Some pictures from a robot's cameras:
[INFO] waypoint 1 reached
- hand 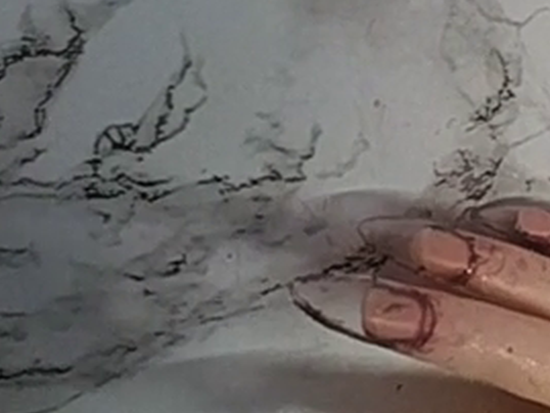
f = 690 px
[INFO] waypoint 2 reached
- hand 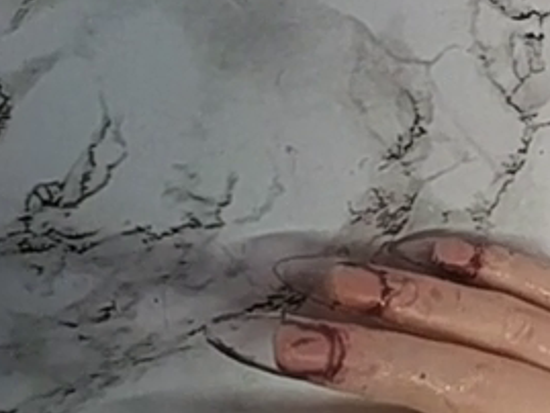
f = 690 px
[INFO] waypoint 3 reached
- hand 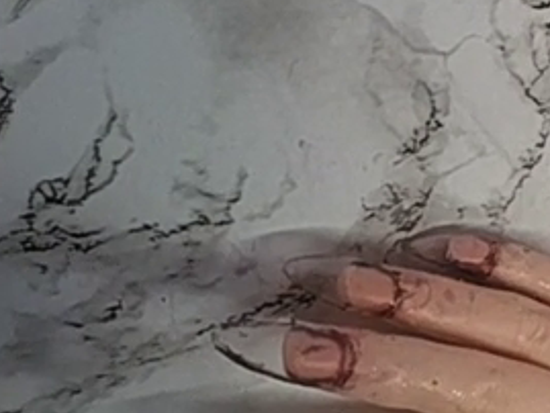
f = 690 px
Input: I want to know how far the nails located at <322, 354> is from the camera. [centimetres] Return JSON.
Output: {"result_cm": 12.9}
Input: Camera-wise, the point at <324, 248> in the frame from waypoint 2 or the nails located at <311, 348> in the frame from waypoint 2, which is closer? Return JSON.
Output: {"result": "nails located at <311, 348> in the frame from waypoint 2"}
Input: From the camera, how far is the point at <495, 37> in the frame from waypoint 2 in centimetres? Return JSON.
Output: {"result_cm": 18.3}
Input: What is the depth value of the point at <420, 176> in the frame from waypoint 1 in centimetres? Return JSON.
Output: {"result_cm": 15.7}
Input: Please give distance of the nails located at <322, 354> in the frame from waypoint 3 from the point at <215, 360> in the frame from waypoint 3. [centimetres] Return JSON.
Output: {"result_cm": 3.5}
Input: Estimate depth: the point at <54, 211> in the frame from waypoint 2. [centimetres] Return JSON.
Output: {"result_cm": 14.9}
